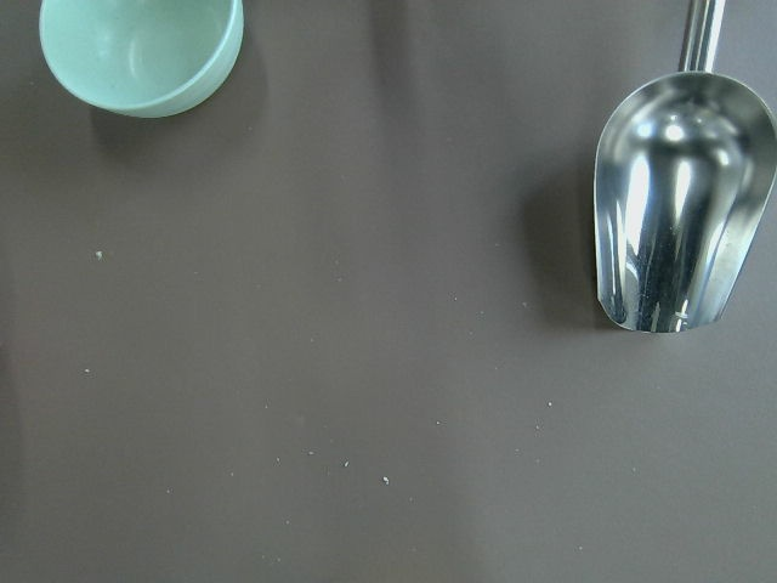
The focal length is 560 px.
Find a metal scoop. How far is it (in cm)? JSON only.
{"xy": [686, 152], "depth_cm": 33.0}
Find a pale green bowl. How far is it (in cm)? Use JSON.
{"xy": [134, 57], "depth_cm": 39.7}
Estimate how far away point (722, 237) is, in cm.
32.1
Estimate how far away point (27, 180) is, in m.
0.42
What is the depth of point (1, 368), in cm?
40.2
